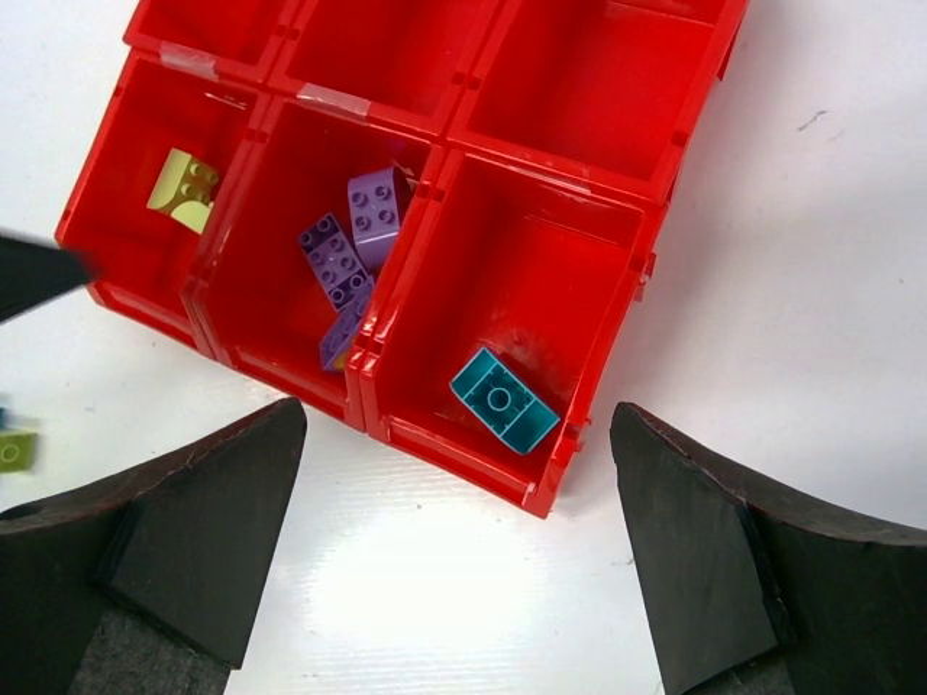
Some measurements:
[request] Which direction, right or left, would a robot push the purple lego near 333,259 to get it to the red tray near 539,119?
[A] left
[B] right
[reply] [B] right
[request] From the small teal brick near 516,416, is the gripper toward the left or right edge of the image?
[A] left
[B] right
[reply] [A] left
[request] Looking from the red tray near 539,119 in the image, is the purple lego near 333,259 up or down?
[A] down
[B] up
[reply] [A] down
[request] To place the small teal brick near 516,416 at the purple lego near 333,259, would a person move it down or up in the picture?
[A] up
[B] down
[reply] [A] up
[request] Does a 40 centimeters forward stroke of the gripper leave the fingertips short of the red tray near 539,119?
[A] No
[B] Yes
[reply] [A] No
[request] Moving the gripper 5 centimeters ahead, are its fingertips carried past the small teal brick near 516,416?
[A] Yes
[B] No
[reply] [B] No
